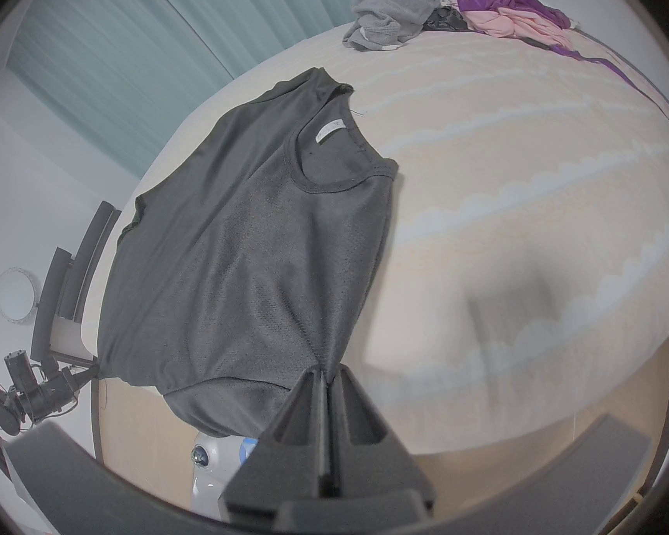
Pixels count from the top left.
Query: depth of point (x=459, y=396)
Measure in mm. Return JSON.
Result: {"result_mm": 73}
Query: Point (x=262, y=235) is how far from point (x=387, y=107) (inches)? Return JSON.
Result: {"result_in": 7}
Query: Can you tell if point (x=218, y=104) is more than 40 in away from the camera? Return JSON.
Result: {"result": false}
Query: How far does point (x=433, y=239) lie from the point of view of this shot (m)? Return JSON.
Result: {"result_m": 0.10}
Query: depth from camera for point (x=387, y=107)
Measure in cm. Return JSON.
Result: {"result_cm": 16}
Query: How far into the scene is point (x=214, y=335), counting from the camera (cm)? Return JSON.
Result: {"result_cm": 12}
